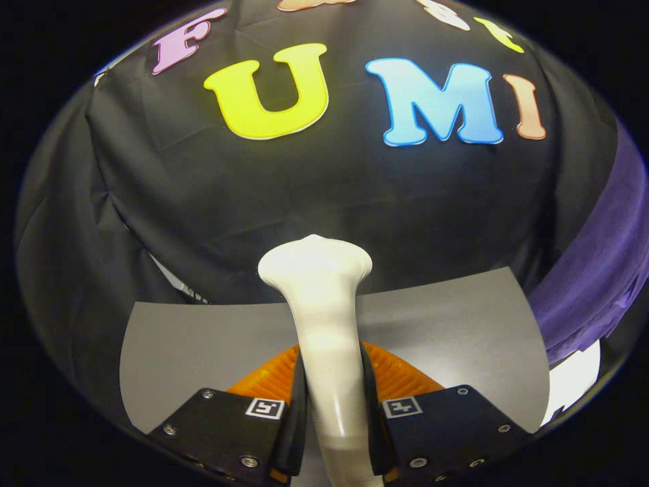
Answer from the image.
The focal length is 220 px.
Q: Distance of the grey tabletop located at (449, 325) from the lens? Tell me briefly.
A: Roughly 17.5cm from the viewpoint.
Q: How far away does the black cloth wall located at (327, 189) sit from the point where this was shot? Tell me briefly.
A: Somewhere near 57.4cm.
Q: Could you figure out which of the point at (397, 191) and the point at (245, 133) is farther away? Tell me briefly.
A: That would be the point at (397, 191).
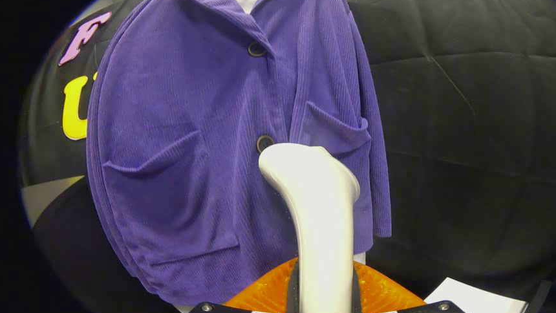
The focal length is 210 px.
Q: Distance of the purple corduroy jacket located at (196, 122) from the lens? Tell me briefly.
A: Roughly 20.3cm from the viewpoint.
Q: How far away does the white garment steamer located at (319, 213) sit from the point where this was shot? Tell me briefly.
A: Somewhere near 12.1cm.
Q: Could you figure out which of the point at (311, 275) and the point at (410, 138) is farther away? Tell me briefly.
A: That would be the point at (410, 138).
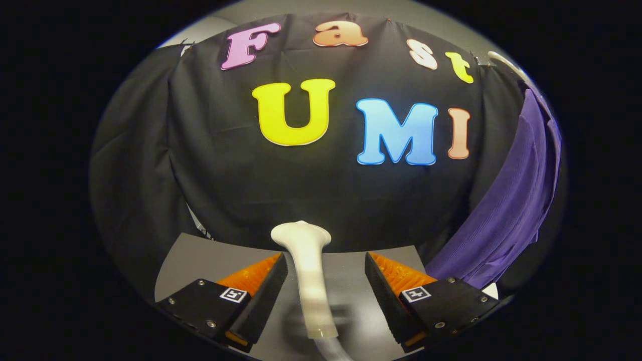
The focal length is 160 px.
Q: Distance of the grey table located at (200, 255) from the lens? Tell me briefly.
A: Roughly 24.3cm from the viewpoint.
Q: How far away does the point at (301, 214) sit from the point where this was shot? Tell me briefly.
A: Somewhere near 71.5cm.
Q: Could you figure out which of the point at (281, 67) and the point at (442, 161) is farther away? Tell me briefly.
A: That would be the point at (442, 161).
